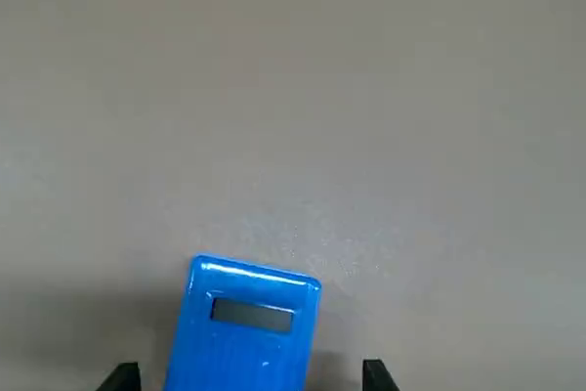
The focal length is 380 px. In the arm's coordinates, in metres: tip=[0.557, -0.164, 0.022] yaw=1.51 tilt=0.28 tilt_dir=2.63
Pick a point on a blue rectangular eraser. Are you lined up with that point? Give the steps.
Blue rectangular eraser: at (241, 367)
Where the gripper would land: (255, 363)
Offset right in the image: about -0.006 m
Offset up in the image: about 0.002 m
Image right, in the arm's axes = (cos(yaw), sin(yaw)) = (cos(1.51), sin(1.51)) = (0.061, 0.998)
Image up, in the arm's axes = (-sin(yaw), cos(yaw)) = (-0.998, 0.061)
Move = offset right * image right + offset up * image up = -0.006 * (0.061, 0.998) + 0.002 * (-0.998, 0.061) = (-0.002, -0.006) m
Goal = tip + move = (0.557, -0.164) + (-0.002, -0.006) = (0.555, -0.170) m
Distance to move = sqrt((-0.002)^2 + (-0.006)^2) = 0.006 m
Lined up (within 0.02 m)? 0.006 < 0.02, so yes
